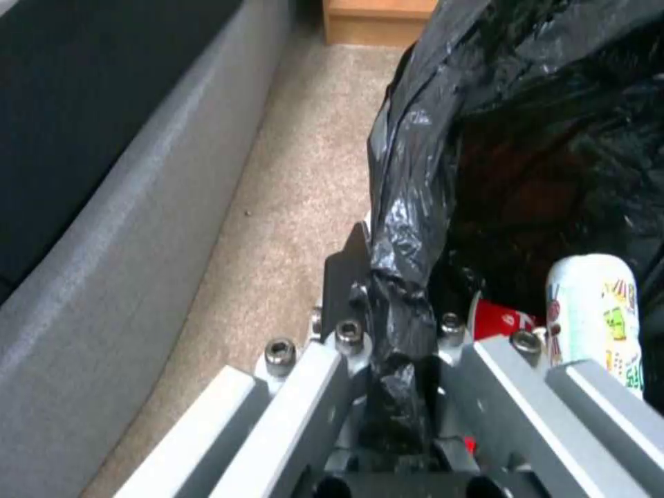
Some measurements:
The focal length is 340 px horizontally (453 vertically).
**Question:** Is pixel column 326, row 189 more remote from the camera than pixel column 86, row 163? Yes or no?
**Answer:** yes

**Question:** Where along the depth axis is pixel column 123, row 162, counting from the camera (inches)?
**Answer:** about 14.3 inches

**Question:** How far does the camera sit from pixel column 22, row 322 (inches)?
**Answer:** about 11.0 inches

